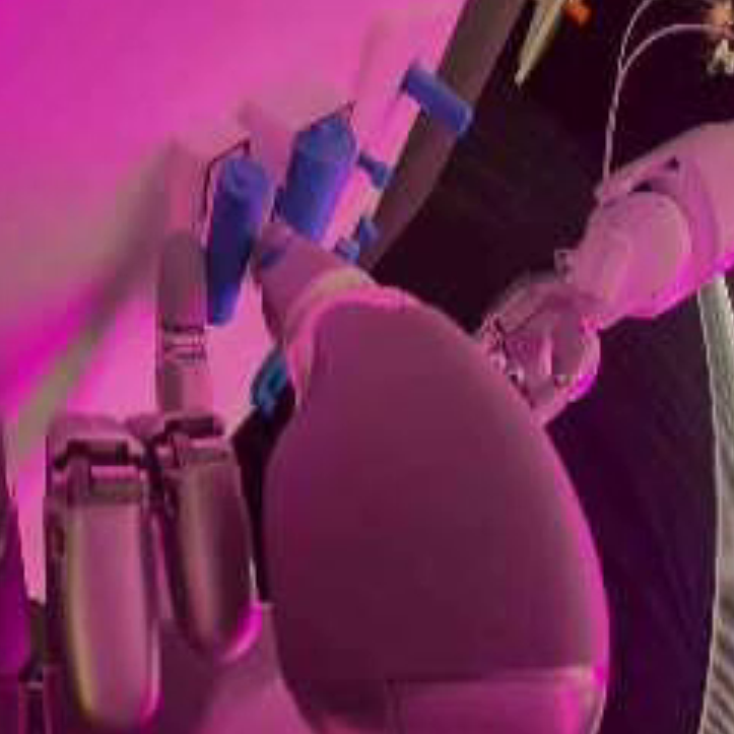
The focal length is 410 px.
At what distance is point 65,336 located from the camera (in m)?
0.099

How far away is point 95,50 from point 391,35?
0.528ft

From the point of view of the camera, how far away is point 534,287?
41.6 centimetres

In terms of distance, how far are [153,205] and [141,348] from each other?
5.7 cm

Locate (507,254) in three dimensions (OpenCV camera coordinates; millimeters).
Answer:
(521, -321, 1471)

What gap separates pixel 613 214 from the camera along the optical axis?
0.354 meters

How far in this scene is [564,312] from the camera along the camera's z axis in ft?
1.239

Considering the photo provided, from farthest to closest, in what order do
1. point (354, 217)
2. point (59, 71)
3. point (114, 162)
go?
point (354, 217), point (114, 162), point (59, 71)

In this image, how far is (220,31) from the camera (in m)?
0.092

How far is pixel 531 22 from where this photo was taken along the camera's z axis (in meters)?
1.414

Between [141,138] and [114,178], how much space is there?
11 mm

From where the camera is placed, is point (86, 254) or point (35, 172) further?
point (86, 254)

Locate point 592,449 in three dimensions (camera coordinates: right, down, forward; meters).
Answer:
(0.776, 0.214, 1.318)

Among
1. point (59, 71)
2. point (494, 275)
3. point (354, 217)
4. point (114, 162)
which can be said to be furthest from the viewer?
point (494, 275)

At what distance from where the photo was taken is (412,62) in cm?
22.5

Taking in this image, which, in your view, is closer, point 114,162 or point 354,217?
point 114,162

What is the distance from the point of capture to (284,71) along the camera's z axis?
129 mm

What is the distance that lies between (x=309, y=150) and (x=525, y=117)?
6.423ft

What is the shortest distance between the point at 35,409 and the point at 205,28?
10.7cm

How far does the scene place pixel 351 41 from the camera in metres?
0.157

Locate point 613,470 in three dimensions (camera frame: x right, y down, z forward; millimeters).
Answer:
(886, 280, 1344)

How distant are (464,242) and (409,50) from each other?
1235 millimetres

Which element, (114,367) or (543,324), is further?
(543,324)
